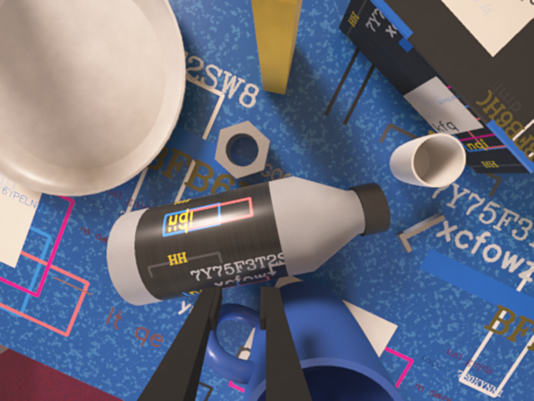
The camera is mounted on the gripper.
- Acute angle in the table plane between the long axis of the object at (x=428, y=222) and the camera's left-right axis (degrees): 29
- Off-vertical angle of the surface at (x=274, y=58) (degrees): 0
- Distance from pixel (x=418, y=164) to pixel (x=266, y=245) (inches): 4.8
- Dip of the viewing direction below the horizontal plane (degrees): 83
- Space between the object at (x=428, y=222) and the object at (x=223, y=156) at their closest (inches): 4.1
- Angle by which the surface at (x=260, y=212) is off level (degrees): 32
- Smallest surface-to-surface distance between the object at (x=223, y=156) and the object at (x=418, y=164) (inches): 3.2
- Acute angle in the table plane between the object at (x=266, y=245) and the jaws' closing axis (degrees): 12
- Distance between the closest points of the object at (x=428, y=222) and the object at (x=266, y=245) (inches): 1.1
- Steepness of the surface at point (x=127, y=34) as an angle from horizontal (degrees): 0
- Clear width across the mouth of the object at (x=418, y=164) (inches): 1.1
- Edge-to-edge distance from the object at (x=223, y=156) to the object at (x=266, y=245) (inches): 0.3
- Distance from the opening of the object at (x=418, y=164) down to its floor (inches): 1.1
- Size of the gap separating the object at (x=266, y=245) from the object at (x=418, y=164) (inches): 0.9
